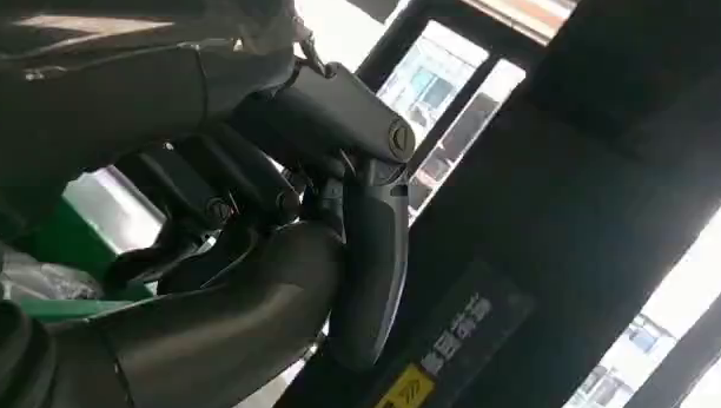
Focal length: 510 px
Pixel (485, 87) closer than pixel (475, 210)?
Nope.
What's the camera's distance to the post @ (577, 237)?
373 mm.
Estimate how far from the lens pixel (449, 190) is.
407 mm.
